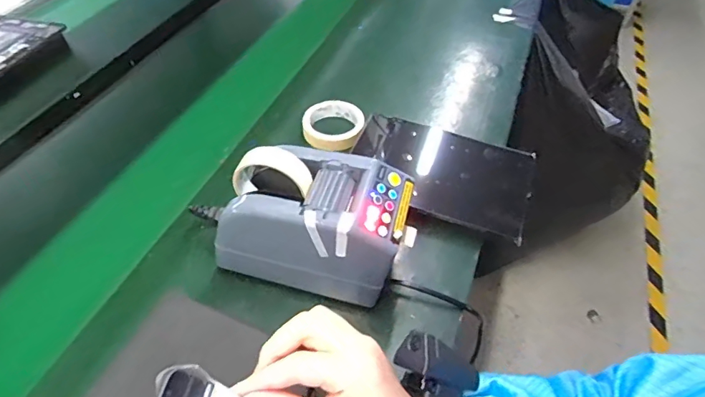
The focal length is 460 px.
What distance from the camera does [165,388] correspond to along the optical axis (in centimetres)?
25.1

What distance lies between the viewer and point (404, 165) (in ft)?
5.241

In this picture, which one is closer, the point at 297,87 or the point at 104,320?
the point at 104,320

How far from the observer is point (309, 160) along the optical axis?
512 millimetres

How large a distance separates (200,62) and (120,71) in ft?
1.915

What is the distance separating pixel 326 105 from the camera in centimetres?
75.7

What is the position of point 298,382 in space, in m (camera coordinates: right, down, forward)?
(-0.033, 0.112, 0.279)

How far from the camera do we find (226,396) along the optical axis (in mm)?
278

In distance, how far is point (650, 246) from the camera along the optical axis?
145.7 cm

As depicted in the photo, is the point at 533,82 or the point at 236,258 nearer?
the point at 236,258

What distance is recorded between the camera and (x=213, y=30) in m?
1.388

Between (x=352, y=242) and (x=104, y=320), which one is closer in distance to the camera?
(x=352, y=242)

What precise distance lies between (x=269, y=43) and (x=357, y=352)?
2.612 ft

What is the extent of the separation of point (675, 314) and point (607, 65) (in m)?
0.740

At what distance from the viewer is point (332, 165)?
1.659ft

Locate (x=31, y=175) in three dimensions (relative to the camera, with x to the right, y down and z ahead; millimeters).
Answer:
(-516, -36, 736)

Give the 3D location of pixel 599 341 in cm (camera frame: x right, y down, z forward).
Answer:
(70.2, 40.6, 130.2)

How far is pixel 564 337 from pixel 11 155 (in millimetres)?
1391

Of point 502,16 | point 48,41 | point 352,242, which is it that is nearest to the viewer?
point 352,242

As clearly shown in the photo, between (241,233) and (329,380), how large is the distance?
25.8cm

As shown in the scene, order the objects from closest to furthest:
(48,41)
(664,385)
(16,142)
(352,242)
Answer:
(664,385), (352,242), (16,142), (48,41)

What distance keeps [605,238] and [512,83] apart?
0.812m

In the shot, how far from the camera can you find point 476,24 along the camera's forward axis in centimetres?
102.8
